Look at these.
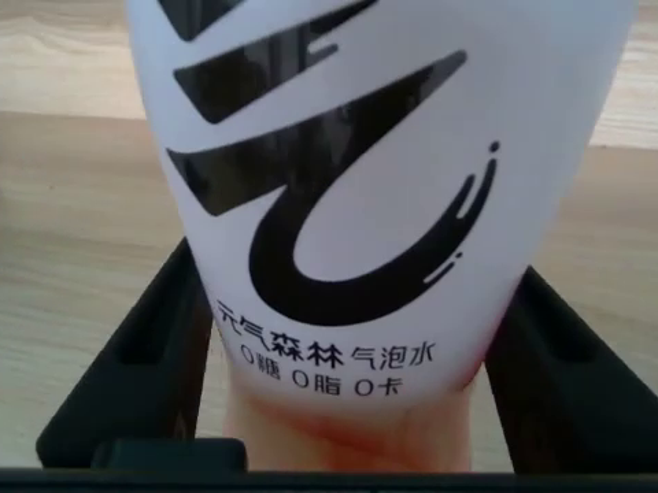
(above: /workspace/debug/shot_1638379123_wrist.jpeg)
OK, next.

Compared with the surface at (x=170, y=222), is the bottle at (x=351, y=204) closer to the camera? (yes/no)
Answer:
yes
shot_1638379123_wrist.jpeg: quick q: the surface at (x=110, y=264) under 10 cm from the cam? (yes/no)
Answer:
no
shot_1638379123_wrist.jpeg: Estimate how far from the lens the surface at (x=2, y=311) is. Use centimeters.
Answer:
That's 23.4 cm.
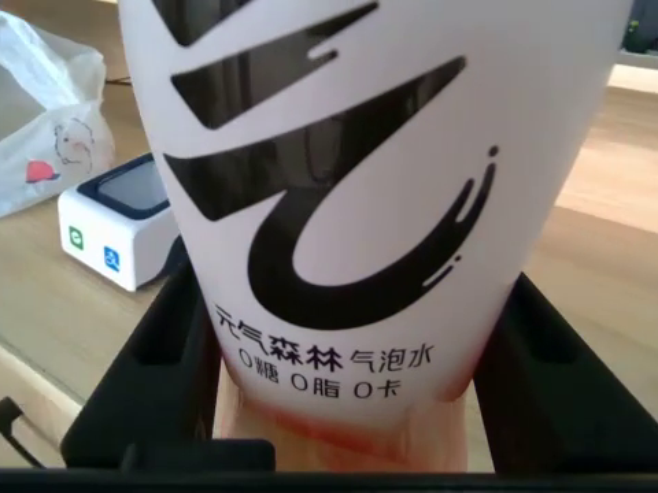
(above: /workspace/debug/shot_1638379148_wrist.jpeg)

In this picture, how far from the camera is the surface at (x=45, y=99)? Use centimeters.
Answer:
53.0 cm.
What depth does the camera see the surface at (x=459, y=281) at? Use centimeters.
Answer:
6.8 cm.
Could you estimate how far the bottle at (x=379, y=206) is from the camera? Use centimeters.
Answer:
About 5.7 cm from the camera.
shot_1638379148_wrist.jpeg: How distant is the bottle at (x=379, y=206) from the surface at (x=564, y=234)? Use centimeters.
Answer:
Estimated: 52.5 cm.
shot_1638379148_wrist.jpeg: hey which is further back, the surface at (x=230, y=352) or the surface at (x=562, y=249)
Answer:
Probably the surface at (x=562, y=249).
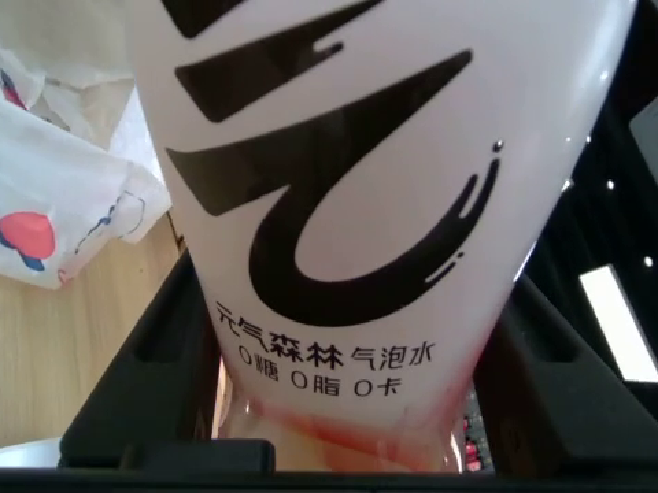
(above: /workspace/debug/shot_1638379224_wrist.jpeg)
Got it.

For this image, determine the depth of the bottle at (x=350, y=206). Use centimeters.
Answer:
Approximately 5.8 cm.
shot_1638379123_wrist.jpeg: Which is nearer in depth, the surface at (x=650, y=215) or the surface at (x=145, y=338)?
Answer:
The nearer one is the surface at (x=145, y=338).
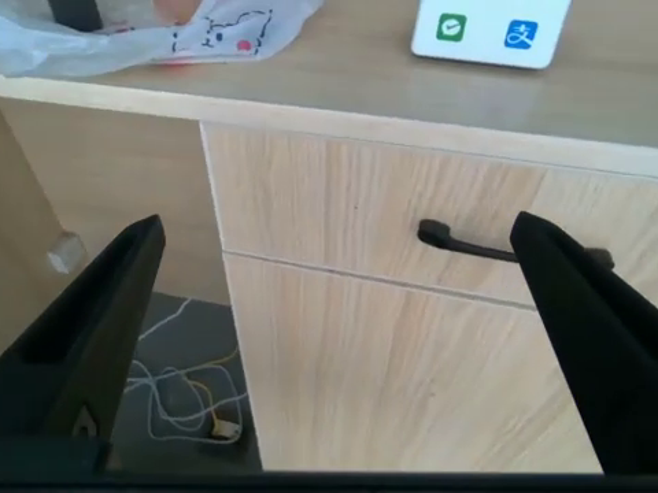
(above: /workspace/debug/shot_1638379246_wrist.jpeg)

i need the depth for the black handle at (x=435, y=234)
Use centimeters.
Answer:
Approximately 34.0 cm.
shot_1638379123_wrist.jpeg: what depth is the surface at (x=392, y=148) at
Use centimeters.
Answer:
About 5.3 cm.
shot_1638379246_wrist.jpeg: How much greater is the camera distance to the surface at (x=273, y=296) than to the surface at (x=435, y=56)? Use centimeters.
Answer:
By about 10.9 cm.
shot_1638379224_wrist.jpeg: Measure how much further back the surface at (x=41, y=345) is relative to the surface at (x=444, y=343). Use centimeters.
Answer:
Estimated 18.0 cm.
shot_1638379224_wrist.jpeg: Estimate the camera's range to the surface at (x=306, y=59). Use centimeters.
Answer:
It's roughly 4.8 cm from the lens.
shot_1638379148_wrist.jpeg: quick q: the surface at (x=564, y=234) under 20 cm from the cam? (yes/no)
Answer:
no
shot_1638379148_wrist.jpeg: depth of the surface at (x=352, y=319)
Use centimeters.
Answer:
Around 6.8 cm.
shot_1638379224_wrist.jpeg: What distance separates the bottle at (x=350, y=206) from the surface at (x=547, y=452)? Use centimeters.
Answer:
Just about 5.1 cm.
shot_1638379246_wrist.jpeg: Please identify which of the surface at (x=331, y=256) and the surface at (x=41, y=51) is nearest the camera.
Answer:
The surface at (x=41, y=51) is nearer.
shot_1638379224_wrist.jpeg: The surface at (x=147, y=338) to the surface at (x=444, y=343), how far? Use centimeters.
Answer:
It's about 5.4 cm.
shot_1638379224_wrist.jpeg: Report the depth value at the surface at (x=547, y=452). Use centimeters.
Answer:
About 7.1 cm from the camera.
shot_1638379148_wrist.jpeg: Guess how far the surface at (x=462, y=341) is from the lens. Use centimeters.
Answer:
The surface at (x=462, y=341) sits about 8.0 cm away.
